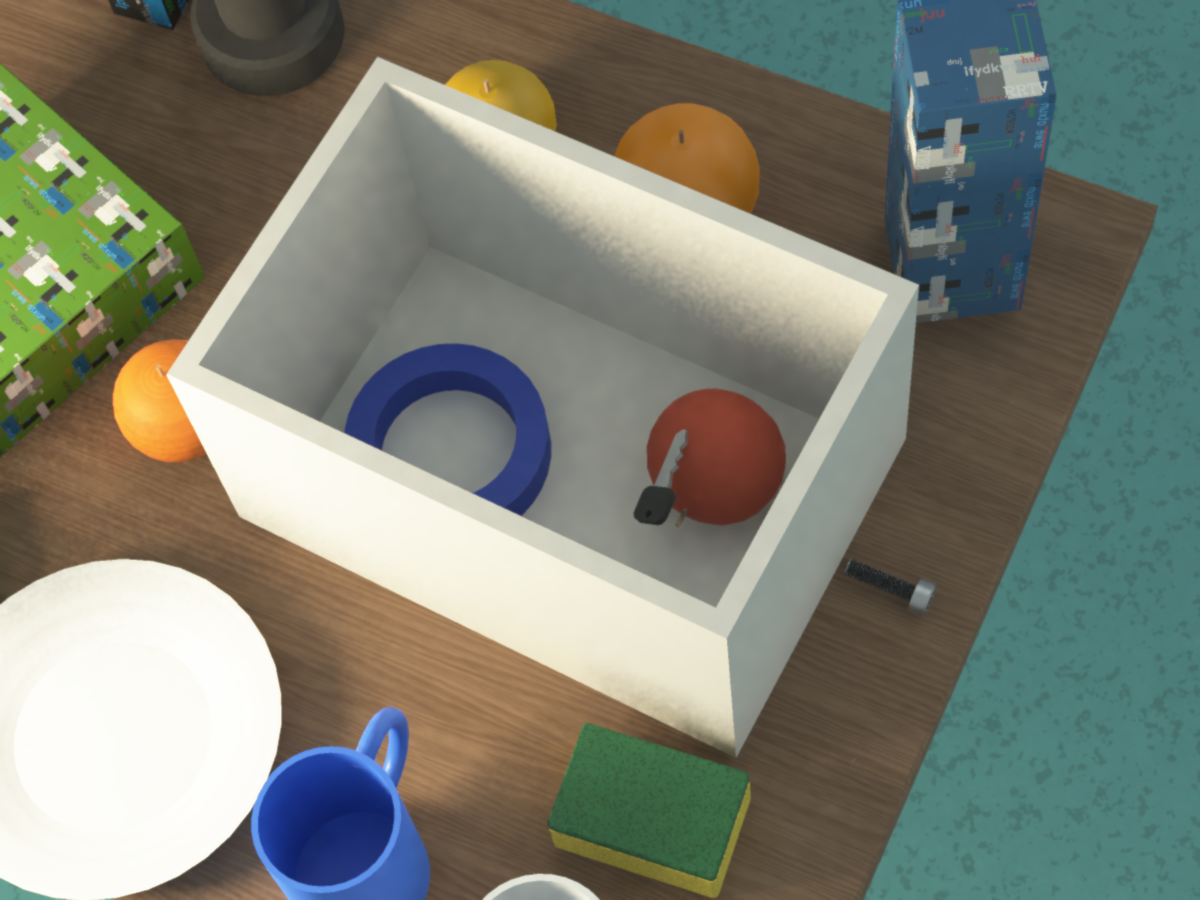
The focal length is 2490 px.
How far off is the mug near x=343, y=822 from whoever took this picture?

Roughly 4.1 feet.

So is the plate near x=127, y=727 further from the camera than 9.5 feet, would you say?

No.

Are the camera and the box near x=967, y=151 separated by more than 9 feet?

No.

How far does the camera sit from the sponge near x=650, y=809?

Roughly 4.0 feet.

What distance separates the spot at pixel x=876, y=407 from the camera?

Roughly 4.0 feet.

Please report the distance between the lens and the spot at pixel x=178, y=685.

Roughly 4.3 feet.

